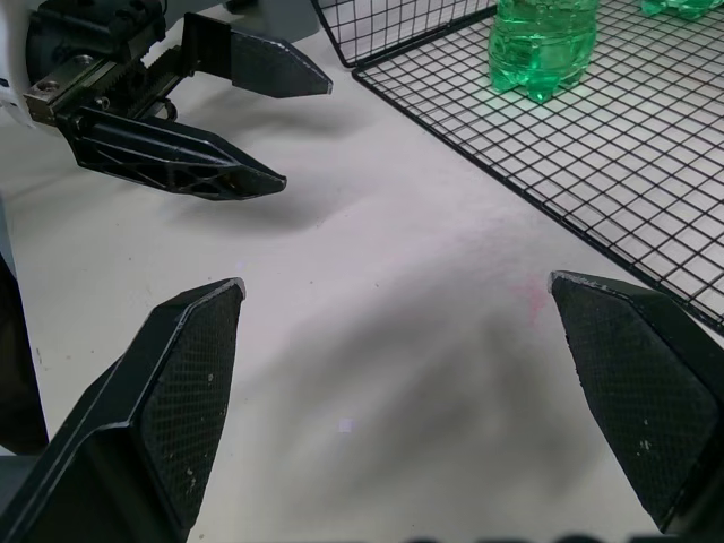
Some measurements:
Which would the camera see as farther away: the point at x=694, y=167 or the point at x=149, y=145? Answer: The point at x=694, y=167.
closer to camera: the point at x=336, y=270 or the point at x=171, y=143? Answer: The point at x=171, y=143.
Estimate how far the point at x=336, y=270 lies from the point at x=318, y=422 in the physical scene. Report lengths in mm. No need to be exact. Answer: 70mm.
